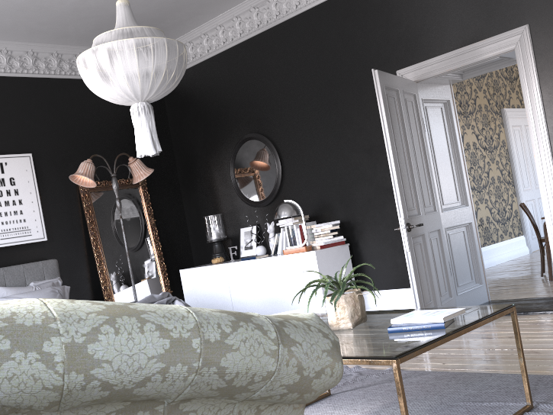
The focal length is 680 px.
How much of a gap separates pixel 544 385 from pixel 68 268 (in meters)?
5.98

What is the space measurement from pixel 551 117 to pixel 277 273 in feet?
10.6

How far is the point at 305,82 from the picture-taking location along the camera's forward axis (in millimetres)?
7746

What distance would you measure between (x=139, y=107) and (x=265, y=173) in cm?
359

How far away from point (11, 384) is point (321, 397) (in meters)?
3.49

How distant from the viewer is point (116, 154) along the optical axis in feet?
29.4

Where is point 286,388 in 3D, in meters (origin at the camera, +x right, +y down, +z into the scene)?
(0.02, 0.43, 1.61)

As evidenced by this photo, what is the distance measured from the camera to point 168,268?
30.3ft

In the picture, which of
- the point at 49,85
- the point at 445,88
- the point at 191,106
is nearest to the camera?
the point at 445,88

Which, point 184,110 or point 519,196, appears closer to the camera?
point 184,110

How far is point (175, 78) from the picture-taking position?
484cm

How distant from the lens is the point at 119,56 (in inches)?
179

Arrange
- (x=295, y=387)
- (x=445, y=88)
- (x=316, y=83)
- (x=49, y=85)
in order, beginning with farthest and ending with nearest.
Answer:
(x=49, y=85) > (x=316, y=83) > (x=445, y=88) > (x=295, y=387)

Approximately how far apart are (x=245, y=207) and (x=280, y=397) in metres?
7.07

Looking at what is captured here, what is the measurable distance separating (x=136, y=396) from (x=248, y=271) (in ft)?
21.1

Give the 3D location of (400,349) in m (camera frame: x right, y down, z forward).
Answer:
(0.54, 0.61, 2.91)

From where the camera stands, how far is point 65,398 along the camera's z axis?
50.1 inches

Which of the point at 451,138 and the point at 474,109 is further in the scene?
the point at 474,109

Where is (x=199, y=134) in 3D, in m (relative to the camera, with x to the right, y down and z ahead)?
(-1.04, -0.98, 9.17)

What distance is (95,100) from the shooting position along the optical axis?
886 centimetres

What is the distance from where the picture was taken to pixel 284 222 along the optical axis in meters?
7.71

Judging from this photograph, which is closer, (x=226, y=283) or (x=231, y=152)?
(x=226, y=283)

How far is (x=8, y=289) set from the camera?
7.37 meters
